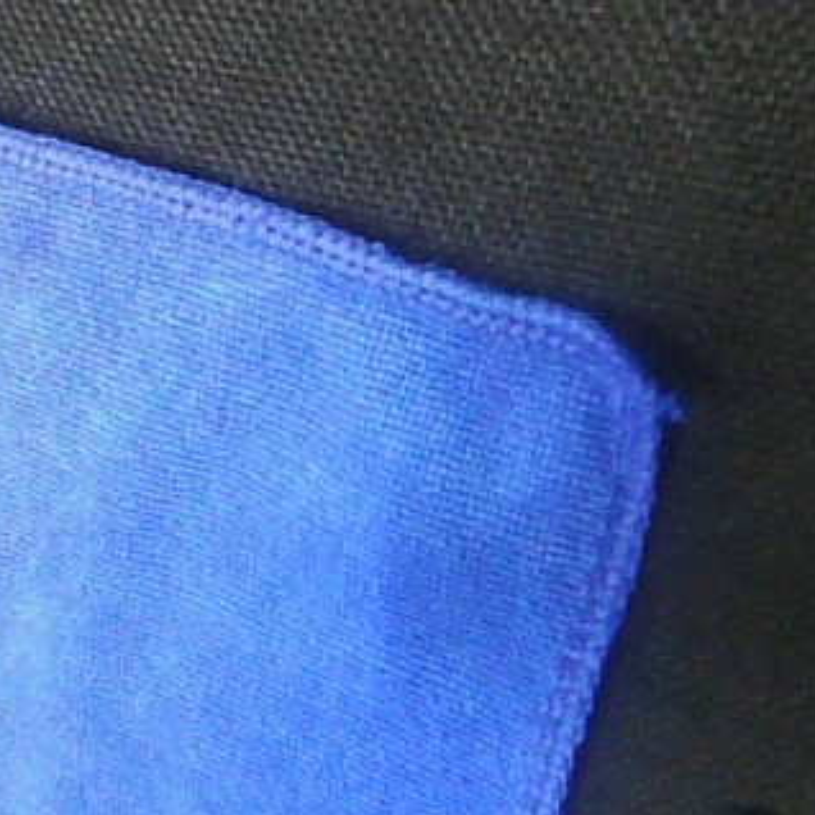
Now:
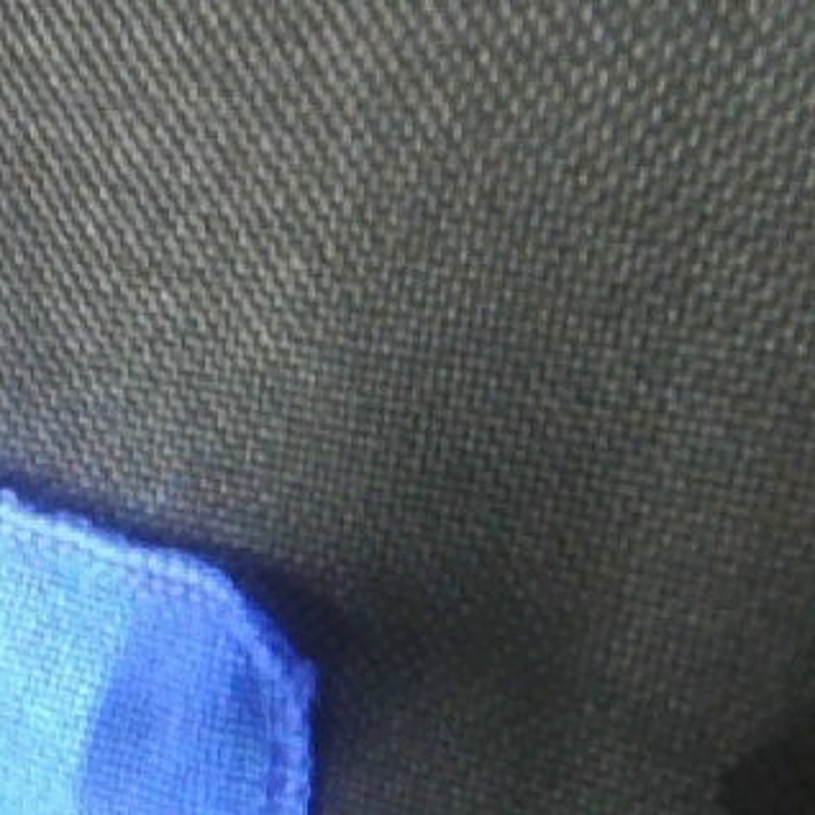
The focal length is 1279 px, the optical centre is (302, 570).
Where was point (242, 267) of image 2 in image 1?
[628, 25]
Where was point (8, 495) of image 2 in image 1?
[379, 248]
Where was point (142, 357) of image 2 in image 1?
[516, 116]
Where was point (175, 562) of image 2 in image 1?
[538, 308]
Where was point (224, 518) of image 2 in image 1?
[582, 270]
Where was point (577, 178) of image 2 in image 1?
out of view
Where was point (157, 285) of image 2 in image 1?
[539, 45]
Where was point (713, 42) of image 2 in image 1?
out of view
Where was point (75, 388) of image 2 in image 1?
[445, 147]
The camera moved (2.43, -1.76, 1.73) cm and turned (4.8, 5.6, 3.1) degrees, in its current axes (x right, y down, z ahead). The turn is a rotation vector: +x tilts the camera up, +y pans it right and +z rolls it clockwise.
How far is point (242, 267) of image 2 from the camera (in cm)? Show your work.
Match in image 1: (628, 25)
Lens distortion: small
Without the rotation = (628, 25) rotated by (-4.8, -5.6, -3.1) degrees = (464, 144)
Parallax in x = 464 - 242 = 222 px
Pixels from centre = 464 - 302 = 162 px
Depth = (focal length * move right - pixels from centre * move ahead) / parallax = (1279 * 2.43 - 162 * 1.73) / 222 = (3107.97 - 280.26) / 222 = 2827.71 / 222 = 12.7 cm
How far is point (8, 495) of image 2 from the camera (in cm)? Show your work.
Match in image 1: (379, 248)
Lens distortion: small
Without the rotation = (379, 248) rotated by (-4.8, -5.6, -3.1) degrees = (239, 360)
Parallax in x = 239 - 8 = 231 px
Pixels from centre = 239 - 302 = -63 px
Depth = (focal length * move right - pixels from centre * move ahead) / parallax = (1279 * 2.43 - (-63) * 1.73) / 231 = (3107.97 - (-108.99)) / 231 = 3216.96 / 231 = 13.9 cm
